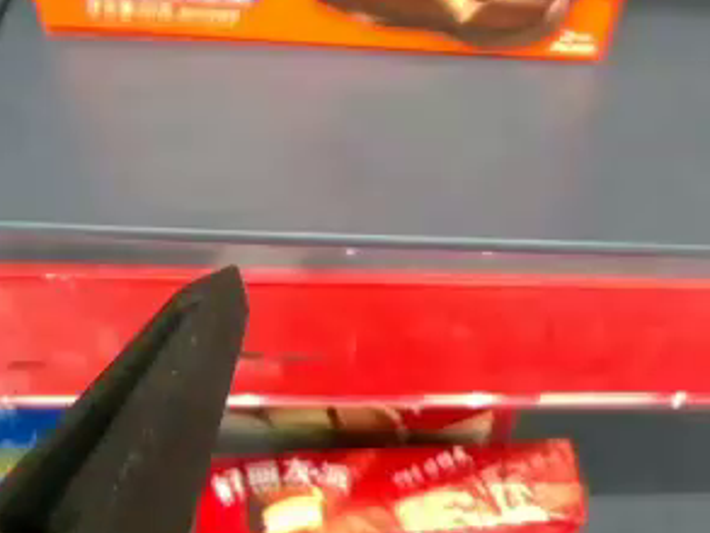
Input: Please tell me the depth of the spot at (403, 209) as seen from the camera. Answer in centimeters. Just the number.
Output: 22.1
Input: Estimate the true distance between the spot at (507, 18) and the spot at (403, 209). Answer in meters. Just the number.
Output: 0.078
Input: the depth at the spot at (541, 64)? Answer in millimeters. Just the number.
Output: 263
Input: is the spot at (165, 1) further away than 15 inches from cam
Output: No.
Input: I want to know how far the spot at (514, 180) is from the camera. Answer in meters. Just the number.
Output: 0.229
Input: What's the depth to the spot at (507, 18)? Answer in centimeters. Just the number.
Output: 25.1
